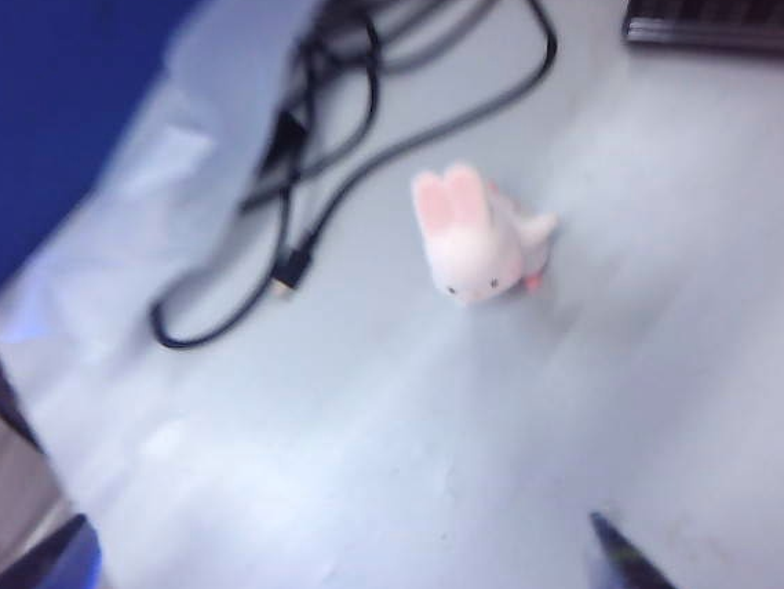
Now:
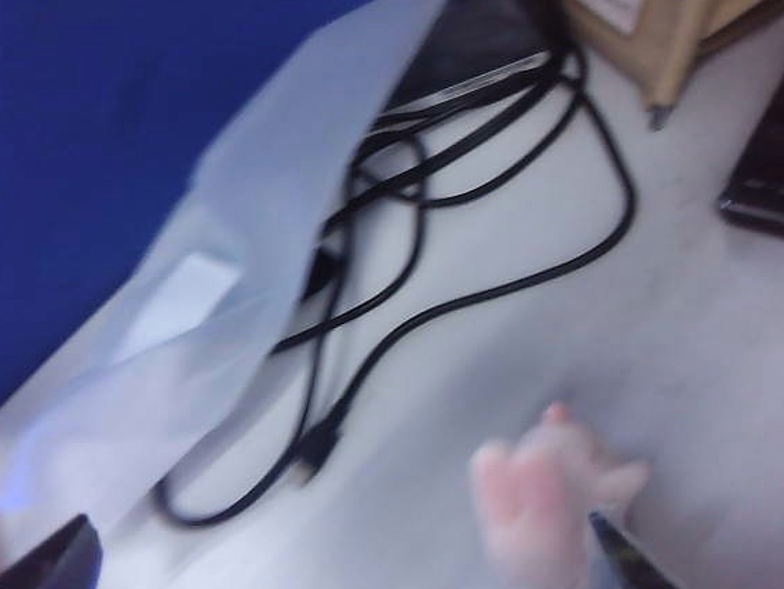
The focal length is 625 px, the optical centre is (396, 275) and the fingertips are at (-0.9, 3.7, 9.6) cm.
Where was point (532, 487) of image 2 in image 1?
[460, 195]
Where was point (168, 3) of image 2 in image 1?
out of view
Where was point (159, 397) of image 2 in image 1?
[147, 233]
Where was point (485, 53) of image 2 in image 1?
out of view
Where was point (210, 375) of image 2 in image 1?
[192, 209]
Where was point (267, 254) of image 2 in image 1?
[236, 113]
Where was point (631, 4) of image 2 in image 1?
out of view
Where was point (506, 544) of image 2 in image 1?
[442, 247]
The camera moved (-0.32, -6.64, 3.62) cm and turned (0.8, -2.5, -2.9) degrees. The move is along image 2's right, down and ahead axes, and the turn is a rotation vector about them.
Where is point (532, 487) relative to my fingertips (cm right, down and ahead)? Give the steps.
Same point in image 1: (460, 195)
Lens distortion: small
Without the rotation = (460, 195) rotated by (-0.8, 2.5, 2.9) degrees = (491, 207)
Shift in y = 207 - 487 = -280 px
Pixels from centre = 207 - 275 = -68 px
Depth = (focal length · move down - pixels from centre · move ahead) / shift = (625 · (-6.64) - (-68) · 3.62) / (-280) = (-4150 - (-246.16)) / (-280) = -3903.84 / (-280) = 13.9 cm
Right of the camera = (x - centre x) · depth / focal length = (532 - 396) · 13.9 / 625 = 3.0 cm
Down from the camera = (y - centre y) · depth / focal length = (487 - 275) · 13.9 / 625 = 4.7 cm
Offset = (right, down, depth) - fingertips = (3.0, 4.7, 13.9) - (-0.9, 3.7, 9.6) = (3.9, 1.0, 4.3) cm
If I closed now, would that point be between the fingertips? no
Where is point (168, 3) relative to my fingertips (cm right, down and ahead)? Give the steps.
Same point in image 1: out of view, so can't triangulate
Depth by eye ≈ 27.7 cm
Right of the camera ≈ -10.0 cm
Down from the camera ≈ -11.9 cm
Offset = (right, down, depth) - fingertips = (-10.0, -11.9, 27.7) - (-0.9, 3.7, 9.6) = (-9.1, -15.6, 18.1) cm
If I closed now, would that point be between the fingertips? no
